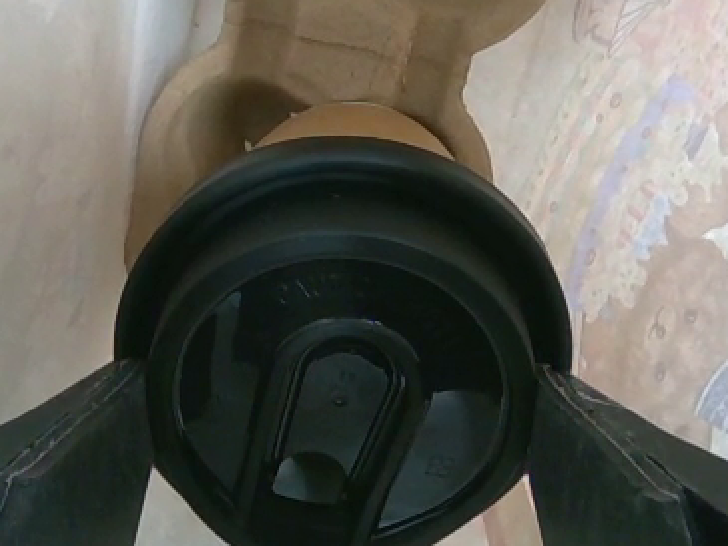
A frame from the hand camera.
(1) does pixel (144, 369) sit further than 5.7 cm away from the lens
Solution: yes
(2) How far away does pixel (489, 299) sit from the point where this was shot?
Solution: 12.2 cm
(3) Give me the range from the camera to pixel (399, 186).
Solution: 12.8 cm
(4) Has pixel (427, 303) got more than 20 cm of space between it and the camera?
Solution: no
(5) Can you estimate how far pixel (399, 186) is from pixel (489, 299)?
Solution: 2.4 cm
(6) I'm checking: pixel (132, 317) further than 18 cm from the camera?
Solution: no
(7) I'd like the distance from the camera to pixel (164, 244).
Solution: 13.2 cm
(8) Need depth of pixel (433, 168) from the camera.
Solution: 12.8 cm
